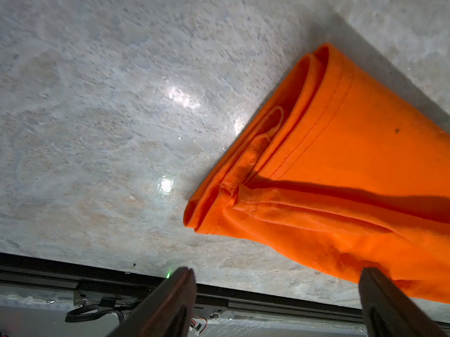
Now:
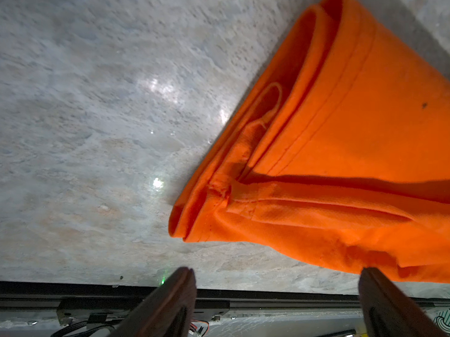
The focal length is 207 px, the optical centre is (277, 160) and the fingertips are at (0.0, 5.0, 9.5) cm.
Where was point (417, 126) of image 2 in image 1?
[396, 147]
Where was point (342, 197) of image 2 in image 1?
[332, 206]
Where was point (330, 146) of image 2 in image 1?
[321, 158]
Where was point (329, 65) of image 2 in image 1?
[318, 98]
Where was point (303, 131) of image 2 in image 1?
[299, 145]
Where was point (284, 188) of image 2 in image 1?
[283, 194]
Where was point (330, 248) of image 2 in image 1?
[324, 253]
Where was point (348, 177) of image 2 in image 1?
[338, 186]
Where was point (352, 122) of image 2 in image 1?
[339, 140]
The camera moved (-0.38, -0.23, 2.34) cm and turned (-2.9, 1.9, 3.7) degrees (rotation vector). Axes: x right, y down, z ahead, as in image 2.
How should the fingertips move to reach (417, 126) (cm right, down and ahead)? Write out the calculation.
Same point in image 1: (396, 147)
Lens distortion: small
With the camera's turn undone = (396, 147) rotated by (2.9, -1.9, -3.7) degrees = (386, 129)
Shift in x = 386 - 417 = -31 px
Pixels from centre = 386 - 277 = 109 px
Depth = (focal length * move right - pixels from centre * move ahead) / shift = (207 * (-0.38) - 109 * 2.34) / (-31) = (-78.66 - 255.06) / (-31) = -333.72 / (-31) = 10.8 cm
Right of the camera = (x - centre x) * depth / focal length = (417 - 277) * 10.8 / 207 = 7.3 cm
Down from the camera = (y - centre y) * depth / focal length = (126 - 160) * 10.8 / 207 = -1.8 cm
Offset = (right, down, depth) - fingertips = (7.3, -1.8, 10.8) - (0.0, 5.0, 9.5) = (7.3, -6.8, 1.3) cm
Would closing now pinch that exact spot? no
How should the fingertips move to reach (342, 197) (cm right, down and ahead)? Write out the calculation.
Same point in image 1: (332, 206)
Lens distortion: small
With the camera's turn undone = (332, 206) rotated by (2.9, -1.9, -3.7) degrees = (327, 191)
Shift in x = 327 - 342 = -15 px
Pixels from centre = 327 - 277 = 50 px
Depth = (focal length * move right - pixels from centre * move ahead) / shift = (207 * (-0.38) - 50 * 2.34) / (-15) = (-78.66 - 117) / (-15) = -195.66 / (-15) = 13.0 cm
Right of the camera = (x - centre x) * depth / focal length = (342 - 277) * 13.0 / 207 = 4.1 cm
Down from the camera = (y - centre y) * depth / focal length = (197 - 160) * 13.0 / 207 = 2.3 cm
Offset = (right, down, depth) - fingertips = (4.1, 2.3, 13.0) - (0.0, 5.0, 9.5) = (4.1, -2.7, 3.5) cm
Would closing now pinch that exact spot? no
